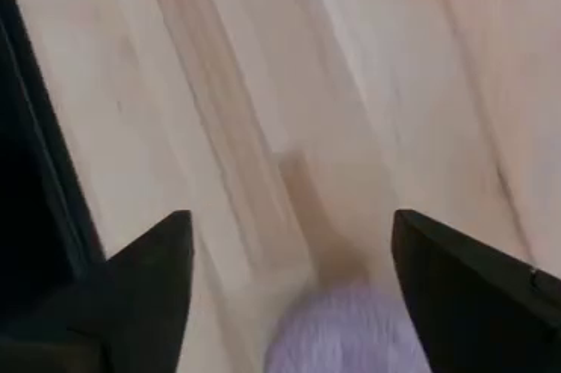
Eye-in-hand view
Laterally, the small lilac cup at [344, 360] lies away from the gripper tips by 1.9 cm to the right.
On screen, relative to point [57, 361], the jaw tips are higher.
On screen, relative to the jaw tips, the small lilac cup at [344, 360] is lower.
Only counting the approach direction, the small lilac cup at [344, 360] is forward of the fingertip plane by 3.9 cm.
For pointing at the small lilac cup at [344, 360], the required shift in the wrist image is down.
